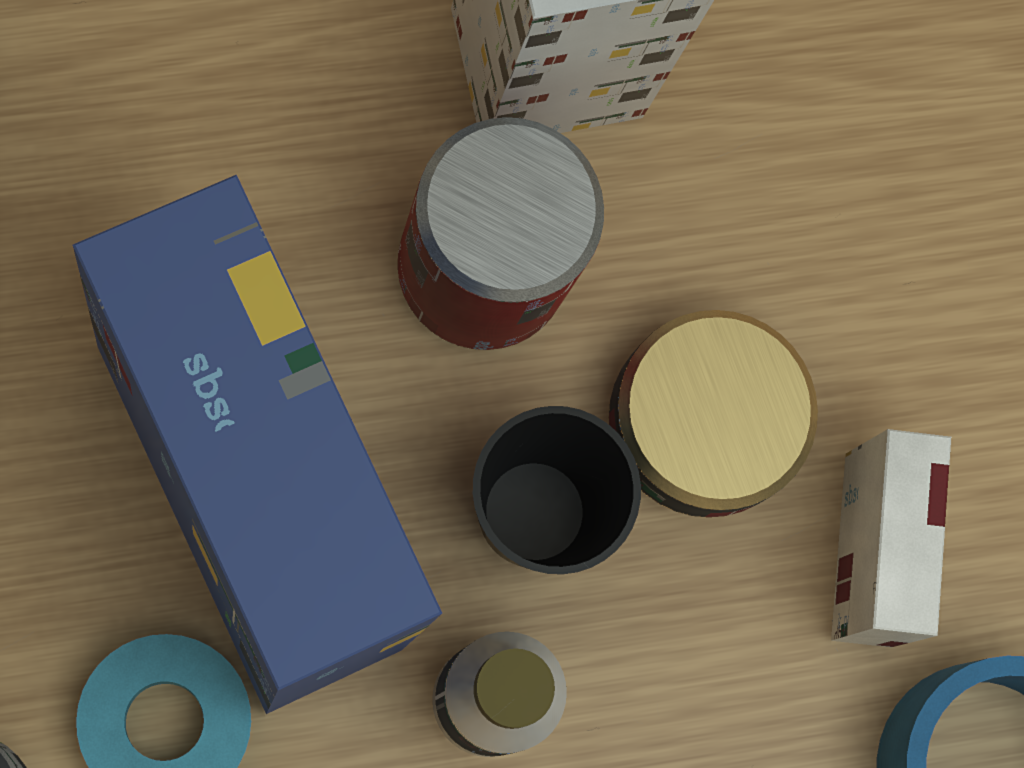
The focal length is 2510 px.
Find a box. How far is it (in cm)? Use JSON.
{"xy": [891, 539], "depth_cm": 101.0}
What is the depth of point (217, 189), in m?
0.88
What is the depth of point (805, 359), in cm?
109.3
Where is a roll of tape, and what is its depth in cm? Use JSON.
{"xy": [151, 670], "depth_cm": 101.9}
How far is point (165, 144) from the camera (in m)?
1.08
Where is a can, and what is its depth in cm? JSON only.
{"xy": [499, 232], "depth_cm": 97.3}
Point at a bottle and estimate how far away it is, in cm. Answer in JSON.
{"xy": [499, 695], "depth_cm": 95.5}
